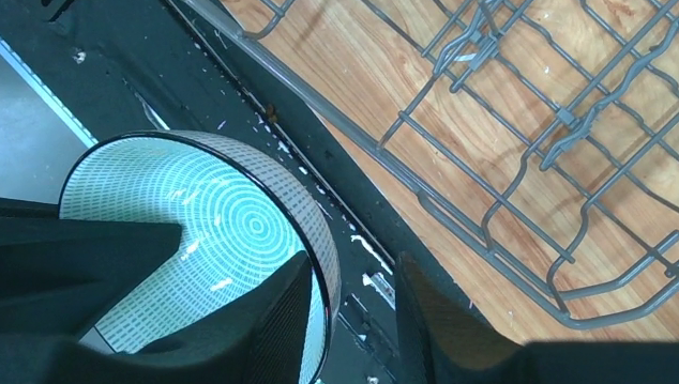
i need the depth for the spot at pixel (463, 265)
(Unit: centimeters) 35.5 centimeters
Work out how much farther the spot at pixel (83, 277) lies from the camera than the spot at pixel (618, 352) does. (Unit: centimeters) 14.2 centimeters
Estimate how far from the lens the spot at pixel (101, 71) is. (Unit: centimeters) 36.3 centimeters
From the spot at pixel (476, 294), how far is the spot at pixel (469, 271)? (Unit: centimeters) 2.1 centimeters
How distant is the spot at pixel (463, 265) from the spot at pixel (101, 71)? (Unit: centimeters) 31.6 centimeters
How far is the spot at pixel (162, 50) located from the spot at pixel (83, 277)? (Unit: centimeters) 22.9 centimeters
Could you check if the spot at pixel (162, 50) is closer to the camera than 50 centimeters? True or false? true
